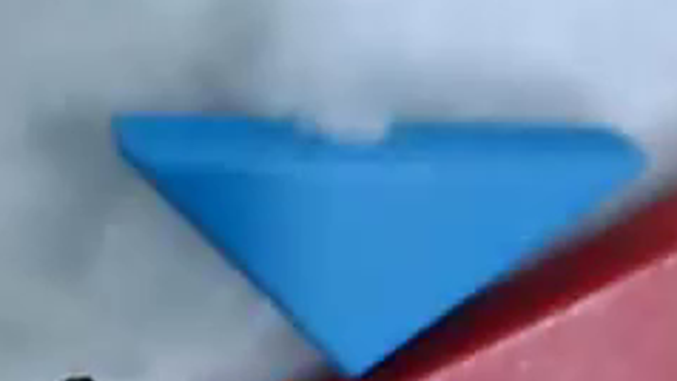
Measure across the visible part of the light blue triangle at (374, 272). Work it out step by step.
Physical span ≈ 2.2 cm
Edge pixels: (372, 368), (378, 138)
Apparent span = √((378 − 372)² + (368 − 138)²) = 230 px
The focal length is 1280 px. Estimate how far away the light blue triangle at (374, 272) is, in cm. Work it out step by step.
Distance = focal length × physical span / apparent span = 1280 × 2.2 / 230 = 12.2 cm
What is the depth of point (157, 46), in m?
0.119
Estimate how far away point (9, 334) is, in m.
0.130
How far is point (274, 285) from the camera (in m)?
0.118
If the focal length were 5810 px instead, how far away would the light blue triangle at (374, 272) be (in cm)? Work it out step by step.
Distance = focal length × physical span / apparent span = 5810 × 2.2 / 230 = 55.6 cm
